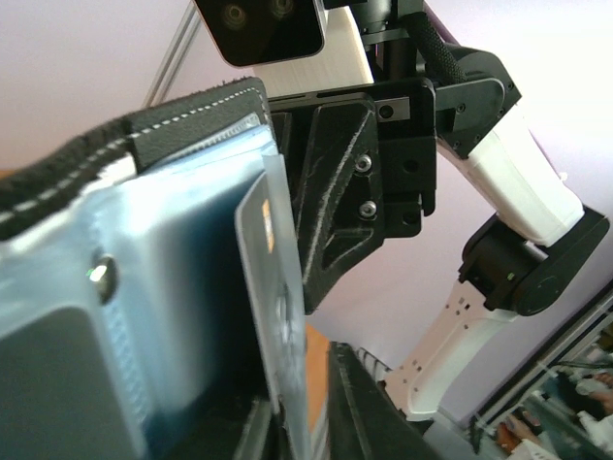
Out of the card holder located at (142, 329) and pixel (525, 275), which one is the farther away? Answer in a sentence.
Pixel (525, 275) is further.
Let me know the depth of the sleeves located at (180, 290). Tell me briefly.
Estimated at 6.3 cm.
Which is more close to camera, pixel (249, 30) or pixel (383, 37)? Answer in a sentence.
It looks like pixel (249, 30) is nearer.
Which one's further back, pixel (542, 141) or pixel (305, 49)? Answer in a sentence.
Pixel (542, 141) is more distant.
